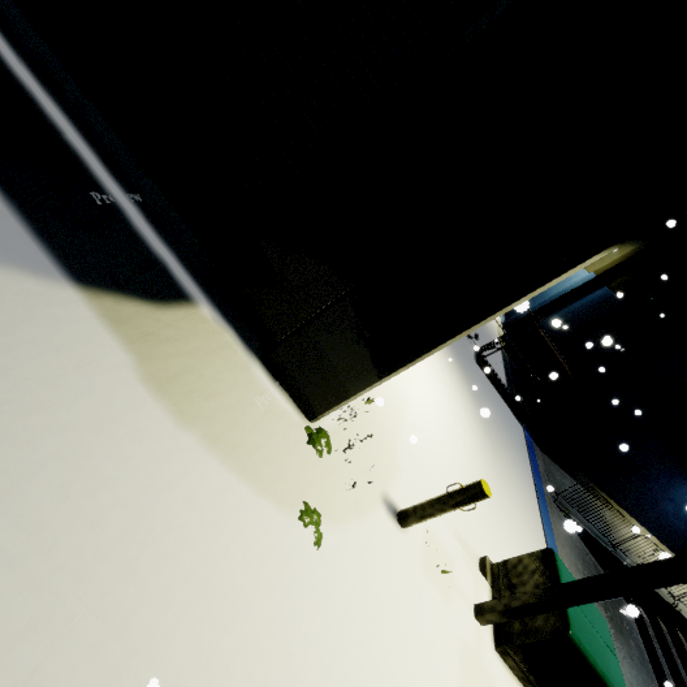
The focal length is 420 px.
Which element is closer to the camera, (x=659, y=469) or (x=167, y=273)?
(x=167, y=273)

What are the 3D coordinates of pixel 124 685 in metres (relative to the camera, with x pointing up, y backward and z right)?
(-1.85, -2.20, -1.19)

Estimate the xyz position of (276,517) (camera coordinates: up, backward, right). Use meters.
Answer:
(-1.54, -3.64, -0.60)

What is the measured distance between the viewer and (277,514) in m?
3.68

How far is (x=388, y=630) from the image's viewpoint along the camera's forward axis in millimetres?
4010

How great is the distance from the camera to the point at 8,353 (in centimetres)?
259

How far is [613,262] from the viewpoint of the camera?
71.1ft

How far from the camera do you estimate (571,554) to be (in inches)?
421

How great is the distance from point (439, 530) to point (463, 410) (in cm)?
469

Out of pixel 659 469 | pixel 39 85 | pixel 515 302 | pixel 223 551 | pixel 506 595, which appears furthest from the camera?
pixel 659 469

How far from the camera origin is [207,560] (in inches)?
115

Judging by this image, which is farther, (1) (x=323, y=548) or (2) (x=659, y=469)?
(2) (x=659, y=469)

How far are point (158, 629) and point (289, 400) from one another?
8.21ft

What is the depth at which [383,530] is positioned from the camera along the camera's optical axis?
4.78 metres

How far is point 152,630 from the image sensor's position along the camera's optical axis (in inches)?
96.3

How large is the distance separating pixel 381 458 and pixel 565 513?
9.21 metres

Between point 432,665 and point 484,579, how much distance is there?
2.17 meters

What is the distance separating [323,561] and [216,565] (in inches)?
46.8

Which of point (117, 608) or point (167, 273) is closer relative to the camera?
point (117, 608)

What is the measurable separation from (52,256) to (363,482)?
153 inches

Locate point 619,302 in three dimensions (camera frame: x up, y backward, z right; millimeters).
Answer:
(1742, -18638, 11870)

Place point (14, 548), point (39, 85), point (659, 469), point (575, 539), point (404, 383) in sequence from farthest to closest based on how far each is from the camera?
1. point (659, 469)
2. point (575, 539)
3. point (404, 383)
4. point (39, 85)
5. point (14, 548)

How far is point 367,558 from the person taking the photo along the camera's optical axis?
14.1 feet
